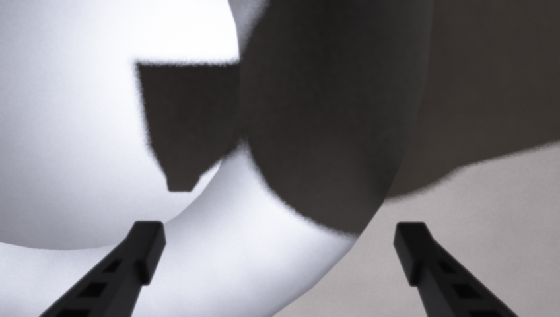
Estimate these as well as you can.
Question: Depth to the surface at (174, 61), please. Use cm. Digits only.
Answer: 11.1

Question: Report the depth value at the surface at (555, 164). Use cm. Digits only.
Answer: 13.1

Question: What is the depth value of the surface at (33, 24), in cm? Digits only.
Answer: 10.7

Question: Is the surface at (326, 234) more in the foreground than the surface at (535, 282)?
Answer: Yes

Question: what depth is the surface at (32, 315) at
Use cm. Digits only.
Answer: 14.8

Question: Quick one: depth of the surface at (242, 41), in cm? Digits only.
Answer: 10.8

